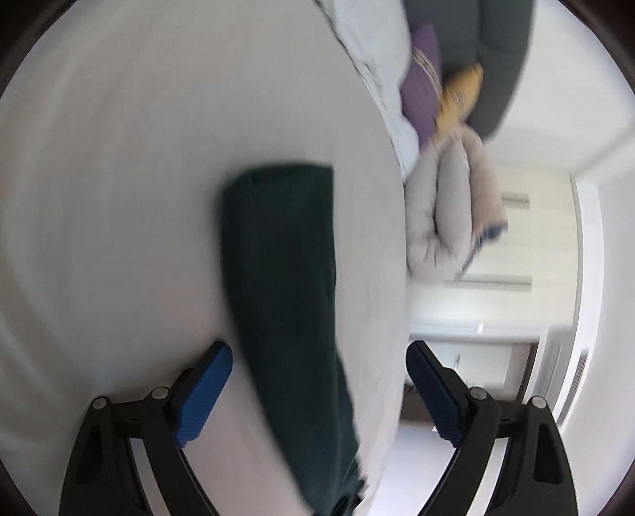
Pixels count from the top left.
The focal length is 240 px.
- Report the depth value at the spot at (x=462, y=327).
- Estimated at 234 cm.
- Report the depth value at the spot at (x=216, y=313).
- Estimated at 11 cm.
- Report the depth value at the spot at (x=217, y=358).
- Estimated at 10 cm.
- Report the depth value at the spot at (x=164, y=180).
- Estimated at 8 cm.
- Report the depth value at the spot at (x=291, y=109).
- Estimated at 17 cm.
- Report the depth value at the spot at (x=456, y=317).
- Estimated at 235 cm.
